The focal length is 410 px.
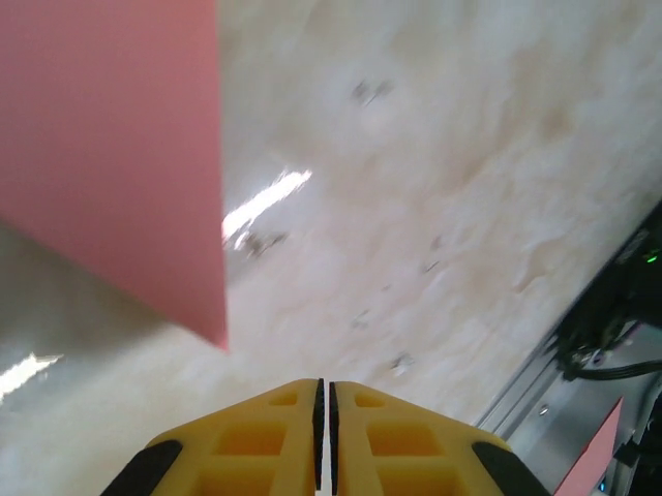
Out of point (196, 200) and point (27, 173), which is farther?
point (196, 200)

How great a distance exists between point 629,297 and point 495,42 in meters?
0.265

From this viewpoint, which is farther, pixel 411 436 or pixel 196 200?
pixel 196 200

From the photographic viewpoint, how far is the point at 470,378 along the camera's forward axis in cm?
22.7

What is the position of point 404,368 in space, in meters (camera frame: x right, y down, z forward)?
(0.036, 0.052, 0.182)

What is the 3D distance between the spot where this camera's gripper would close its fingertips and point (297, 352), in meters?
0.045

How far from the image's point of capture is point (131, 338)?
0.330 feet

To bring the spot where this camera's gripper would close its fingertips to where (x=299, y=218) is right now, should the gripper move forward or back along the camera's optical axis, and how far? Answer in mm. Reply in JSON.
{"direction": "forward", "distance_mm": 25}

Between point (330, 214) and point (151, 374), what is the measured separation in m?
0.067

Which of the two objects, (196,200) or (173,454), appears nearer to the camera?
(173,454)

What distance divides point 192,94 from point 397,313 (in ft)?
0.367

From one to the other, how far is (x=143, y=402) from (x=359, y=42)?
0.114 meters

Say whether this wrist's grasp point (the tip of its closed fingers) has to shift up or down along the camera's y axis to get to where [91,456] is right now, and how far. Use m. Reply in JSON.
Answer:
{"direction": "down", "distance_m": 0.019}

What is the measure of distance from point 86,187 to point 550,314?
279mm

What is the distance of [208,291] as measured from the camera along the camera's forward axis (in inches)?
4.30

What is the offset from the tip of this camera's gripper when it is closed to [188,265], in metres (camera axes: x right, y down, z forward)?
(-0.035, -0.031, 0.009)

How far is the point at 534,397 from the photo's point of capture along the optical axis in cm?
30.4

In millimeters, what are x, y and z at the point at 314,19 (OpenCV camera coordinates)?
(-2, -58, 101)

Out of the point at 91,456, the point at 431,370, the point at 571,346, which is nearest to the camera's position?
the point at 91,456

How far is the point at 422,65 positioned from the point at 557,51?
83mm

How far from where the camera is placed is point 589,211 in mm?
249

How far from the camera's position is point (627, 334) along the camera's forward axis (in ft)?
1.300

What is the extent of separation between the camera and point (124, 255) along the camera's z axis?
9.3cm

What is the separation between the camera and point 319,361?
0.145m

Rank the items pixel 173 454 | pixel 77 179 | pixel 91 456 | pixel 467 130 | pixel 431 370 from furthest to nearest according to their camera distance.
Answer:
pixel 431 370
pixel 467 130
pixel 91 456
pixel 77 179
pixel 173 454

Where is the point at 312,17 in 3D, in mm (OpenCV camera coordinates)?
(-3, -58, 100)

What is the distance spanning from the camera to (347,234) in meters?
0.132
